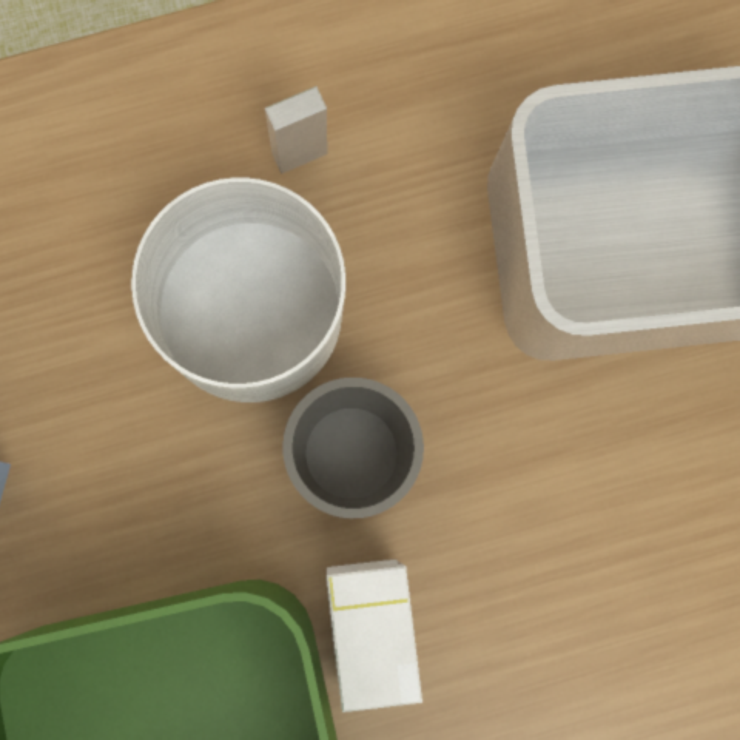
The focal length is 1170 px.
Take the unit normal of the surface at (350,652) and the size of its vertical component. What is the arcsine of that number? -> 90 degrees
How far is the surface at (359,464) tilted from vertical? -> 90 degrees
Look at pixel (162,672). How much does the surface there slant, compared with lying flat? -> 0 degrees
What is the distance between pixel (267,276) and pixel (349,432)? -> 0.076 m
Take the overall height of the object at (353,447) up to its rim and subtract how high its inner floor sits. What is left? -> 0.043 m
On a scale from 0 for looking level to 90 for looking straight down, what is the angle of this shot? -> 83 degrees
